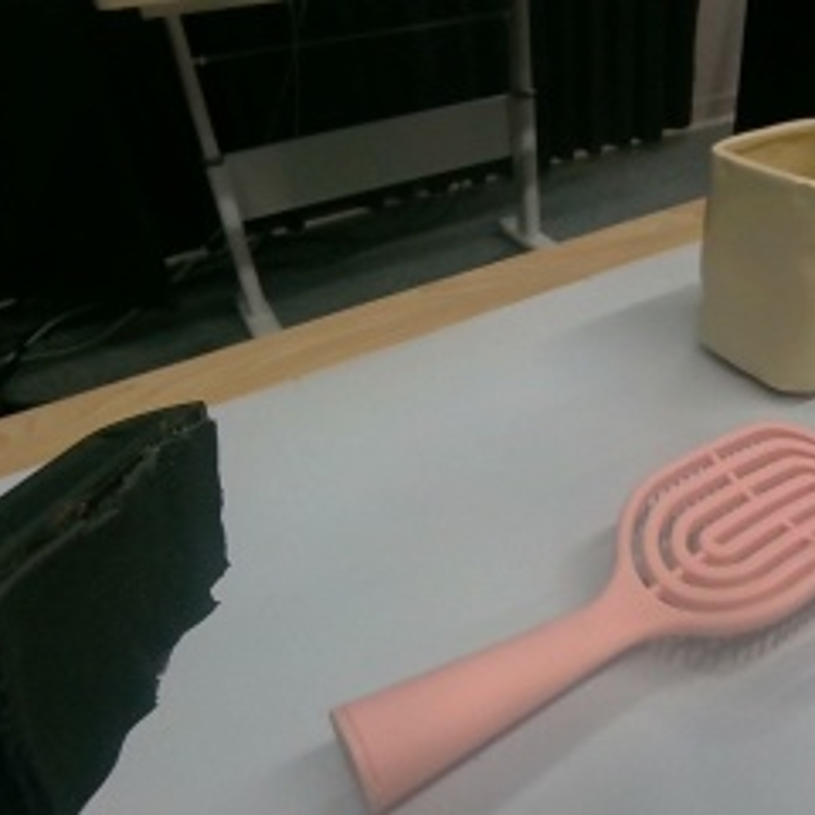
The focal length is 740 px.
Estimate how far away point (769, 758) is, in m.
0.225
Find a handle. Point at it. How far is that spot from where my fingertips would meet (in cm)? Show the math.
Where the fingertips would meet: at (575, 457), depth ≈ 11.4 cm
Handle: at (409, 728), depth ≈ 20.2 cm
Forward = object depth − fingertip depth = 20.2 − 11.4 = 8.8 cm
Right of the fingertips ≈ -3.8 cm
Down from the fingertips ≈ 8.0 cm
Distance = √(forward² + right² + down²) = √(8.8² + (-3.8)² + 8.0²) = 12.5 cm
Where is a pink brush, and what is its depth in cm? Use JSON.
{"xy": [769, 514], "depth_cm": 26.4}
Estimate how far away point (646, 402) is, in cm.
37.7
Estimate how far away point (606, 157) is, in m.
2.577
